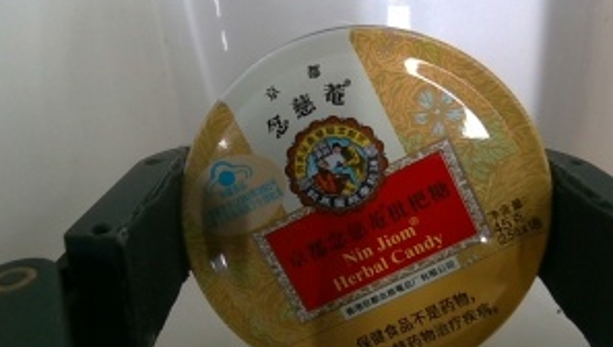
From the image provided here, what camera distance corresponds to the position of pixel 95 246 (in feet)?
0.22

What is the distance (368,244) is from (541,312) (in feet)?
0.52

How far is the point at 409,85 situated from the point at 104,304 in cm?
5.9

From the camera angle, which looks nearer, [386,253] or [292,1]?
[386,253]

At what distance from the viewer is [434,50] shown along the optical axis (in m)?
0.07

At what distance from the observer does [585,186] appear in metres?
0.08

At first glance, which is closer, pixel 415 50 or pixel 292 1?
pixel 415 50

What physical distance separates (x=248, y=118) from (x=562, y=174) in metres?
0.06

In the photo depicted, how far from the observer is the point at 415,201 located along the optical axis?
0.261 ft

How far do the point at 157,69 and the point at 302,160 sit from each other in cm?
10.0

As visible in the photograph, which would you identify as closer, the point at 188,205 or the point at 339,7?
the point at 188,205

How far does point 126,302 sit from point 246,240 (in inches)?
0.88

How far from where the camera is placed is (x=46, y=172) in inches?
6.73

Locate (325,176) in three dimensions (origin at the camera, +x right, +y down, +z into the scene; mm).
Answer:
(3, 0, 79)

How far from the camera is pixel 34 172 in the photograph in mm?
171

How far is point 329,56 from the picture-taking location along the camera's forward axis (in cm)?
7.4

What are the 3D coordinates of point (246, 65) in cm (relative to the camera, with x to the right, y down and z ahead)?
(-2.1, -3.8, 15.7)

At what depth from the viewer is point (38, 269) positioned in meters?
0.07

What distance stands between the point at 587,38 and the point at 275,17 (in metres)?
0.11

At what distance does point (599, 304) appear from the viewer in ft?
0.24

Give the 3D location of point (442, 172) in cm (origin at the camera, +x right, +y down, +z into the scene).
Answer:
(2.4, 0.0, 7.8)
